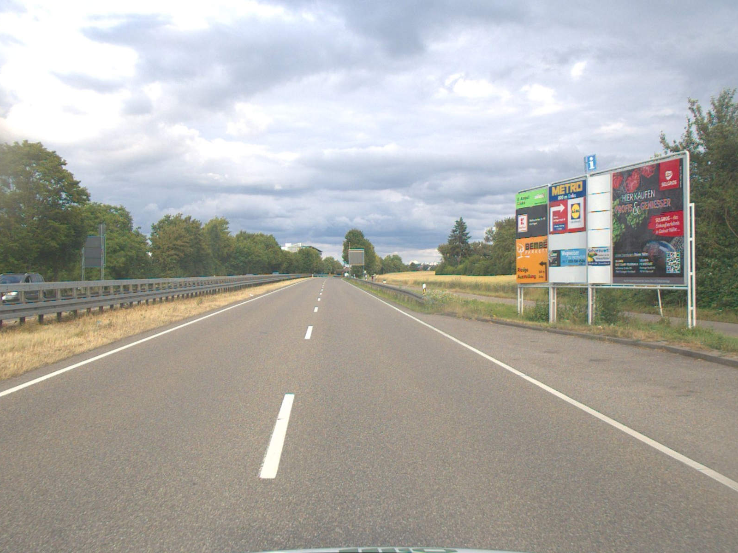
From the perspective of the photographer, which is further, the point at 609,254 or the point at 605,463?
the point at 609,254

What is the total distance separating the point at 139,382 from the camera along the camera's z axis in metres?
10.3

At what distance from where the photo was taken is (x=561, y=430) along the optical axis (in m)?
7.51

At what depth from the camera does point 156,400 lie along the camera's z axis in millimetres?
9017

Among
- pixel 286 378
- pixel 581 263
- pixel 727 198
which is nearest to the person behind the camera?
pixel 286 378

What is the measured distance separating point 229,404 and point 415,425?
7.94ft

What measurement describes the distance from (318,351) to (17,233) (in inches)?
1566

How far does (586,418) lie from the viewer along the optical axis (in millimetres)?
8139

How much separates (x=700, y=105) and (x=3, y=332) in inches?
1034

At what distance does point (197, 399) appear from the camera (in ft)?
30.2

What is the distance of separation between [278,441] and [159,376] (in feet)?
15.4

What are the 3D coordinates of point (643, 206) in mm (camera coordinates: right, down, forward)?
(6628, -1604, 18074)

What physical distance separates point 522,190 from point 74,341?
1454 cm

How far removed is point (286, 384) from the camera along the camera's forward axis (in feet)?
34.1

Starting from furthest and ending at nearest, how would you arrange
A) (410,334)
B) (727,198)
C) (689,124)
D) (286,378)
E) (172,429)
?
(689,124) > (727,198) > (410,334) > (286,378) > (172,429)

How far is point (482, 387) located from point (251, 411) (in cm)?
352

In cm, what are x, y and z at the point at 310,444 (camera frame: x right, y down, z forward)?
(-54, 148, 690)

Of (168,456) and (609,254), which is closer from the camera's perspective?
(168,456)

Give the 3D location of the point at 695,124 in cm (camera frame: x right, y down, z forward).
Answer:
(1261, -561, 2888)

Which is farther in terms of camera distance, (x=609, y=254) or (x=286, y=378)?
(x=609, y=254)

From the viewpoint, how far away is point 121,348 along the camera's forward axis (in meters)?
14.6

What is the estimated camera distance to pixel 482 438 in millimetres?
7142

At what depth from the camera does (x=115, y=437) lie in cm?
701
